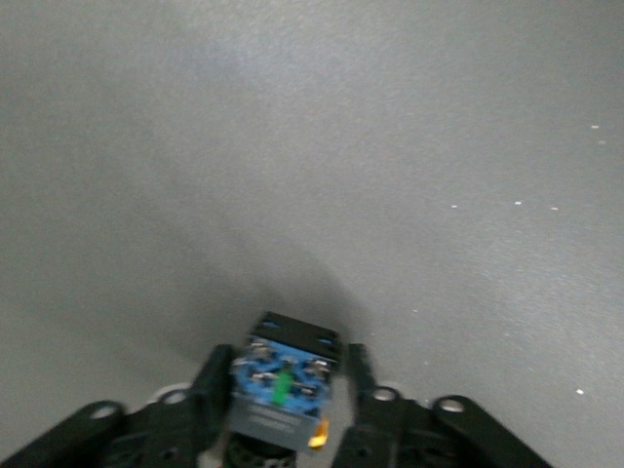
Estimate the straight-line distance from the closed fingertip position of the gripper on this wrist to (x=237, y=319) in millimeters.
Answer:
36

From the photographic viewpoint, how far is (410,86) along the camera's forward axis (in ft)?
0.485

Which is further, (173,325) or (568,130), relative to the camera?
(173,325)

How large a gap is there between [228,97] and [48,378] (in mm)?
154

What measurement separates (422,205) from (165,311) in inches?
4.72

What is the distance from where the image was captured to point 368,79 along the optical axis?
0.488 feet

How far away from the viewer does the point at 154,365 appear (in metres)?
0.170

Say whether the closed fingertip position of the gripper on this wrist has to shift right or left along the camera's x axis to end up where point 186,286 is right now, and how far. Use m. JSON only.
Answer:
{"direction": "left", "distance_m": 0.046}

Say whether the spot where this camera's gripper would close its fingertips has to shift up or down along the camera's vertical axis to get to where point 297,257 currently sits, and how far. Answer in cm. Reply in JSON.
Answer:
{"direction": "up", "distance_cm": 5.4}

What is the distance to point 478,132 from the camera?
0.148 metres

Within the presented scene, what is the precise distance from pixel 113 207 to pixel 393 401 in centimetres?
13.6

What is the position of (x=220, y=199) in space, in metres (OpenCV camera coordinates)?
(-0.040, -0.016, 0.159)

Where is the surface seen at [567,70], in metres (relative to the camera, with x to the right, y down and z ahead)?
(0.097, -0.064, 0.143)

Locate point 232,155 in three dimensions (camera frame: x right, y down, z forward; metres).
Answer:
(-0.034, -0.034, 0.156)

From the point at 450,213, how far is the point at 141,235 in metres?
0.131

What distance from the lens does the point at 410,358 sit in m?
0.162

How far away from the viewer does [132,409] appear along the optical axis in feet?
0.570

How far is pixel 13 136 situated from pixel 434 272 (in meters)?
0.189

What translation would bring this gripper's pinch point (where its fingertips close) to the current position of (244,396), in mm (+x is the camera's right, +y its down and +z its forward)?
(-15, -7, -32)

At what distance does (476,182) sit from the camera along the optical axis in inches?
5.93

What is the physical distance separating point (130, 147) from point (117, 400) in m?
0.115

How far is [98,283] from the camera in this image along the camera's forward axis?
0.167m

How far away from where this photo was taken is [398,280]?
0.158 m
